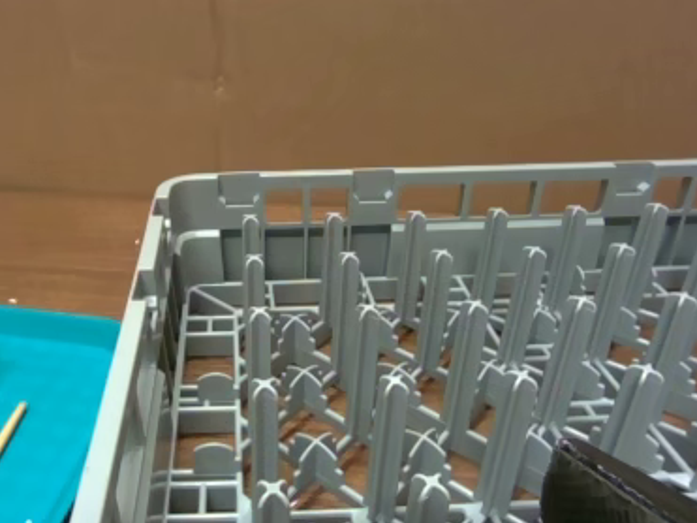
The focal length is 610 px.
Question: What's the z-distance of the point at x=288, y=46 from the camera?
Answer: 0.553m

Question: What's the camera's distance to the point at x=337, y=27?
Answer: 0.545m

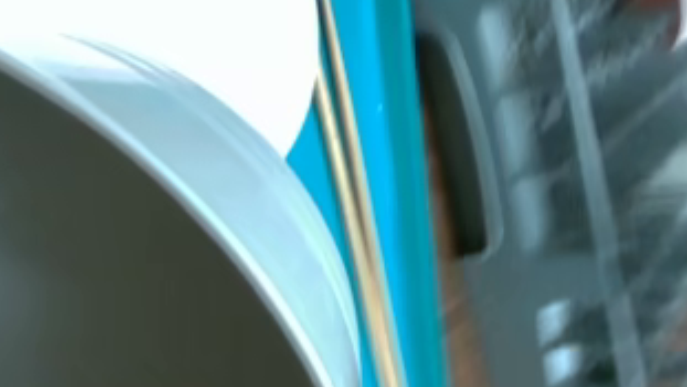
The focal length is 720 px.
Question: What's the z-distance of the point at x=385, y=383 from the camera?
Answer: 0.405m

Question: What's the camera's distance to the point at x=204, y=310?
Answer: 0.126m

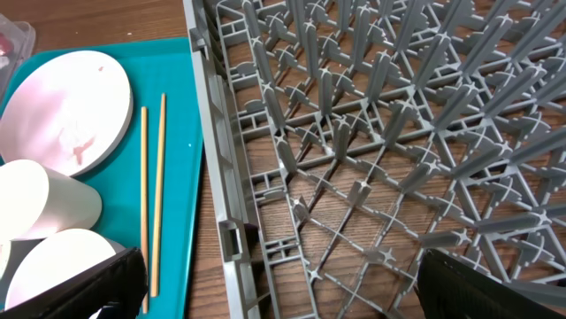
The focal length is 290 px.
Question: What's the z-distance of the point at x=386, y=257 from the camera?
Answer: 0.269m

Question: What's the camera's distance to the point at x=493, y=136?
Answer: 0.287m

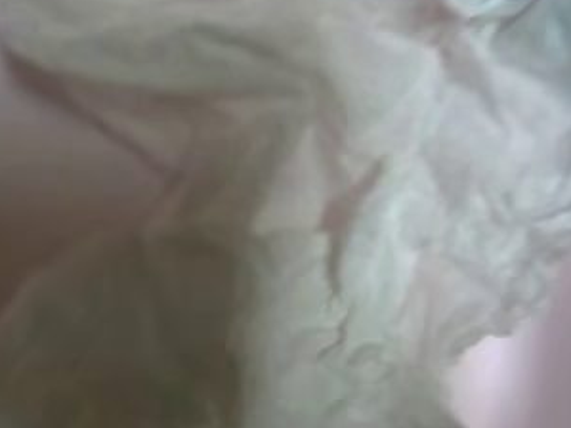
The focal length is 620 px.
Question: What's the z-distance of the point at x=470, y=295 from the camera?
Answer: 0.117m

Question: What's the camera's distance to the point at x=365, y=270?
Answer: 0.112m

